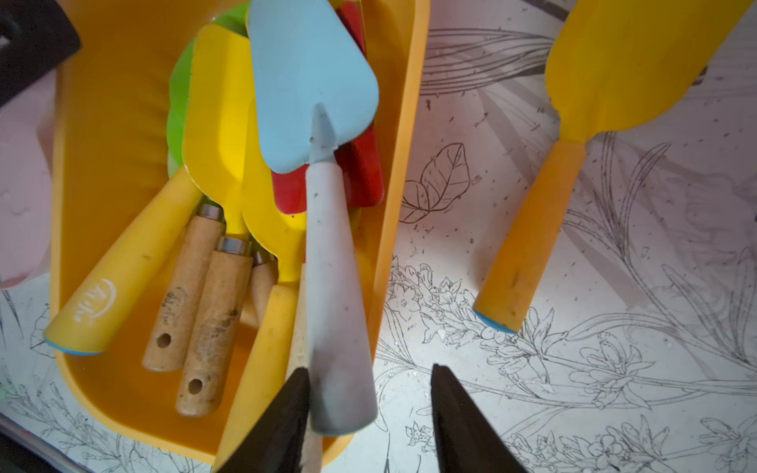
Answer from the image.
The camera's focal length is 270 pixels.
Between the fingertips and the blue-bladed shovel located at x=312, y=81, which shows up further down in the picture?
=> The fingertips are further down in the picture.
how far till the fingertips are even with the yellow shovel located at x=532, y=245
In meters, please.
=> Approx. 0.062 meters.
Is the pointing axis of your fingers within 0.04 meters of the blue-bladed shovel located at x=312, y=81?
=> No.
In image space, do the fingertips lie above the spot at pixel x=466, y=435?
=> Yes.
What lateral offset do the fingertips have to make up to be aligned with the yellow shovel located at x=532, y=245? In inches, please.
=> Estimate: 3.3 inches right.
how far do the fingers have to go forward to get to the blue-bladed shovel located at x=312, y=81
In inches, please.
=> Something like 2.9 inches.
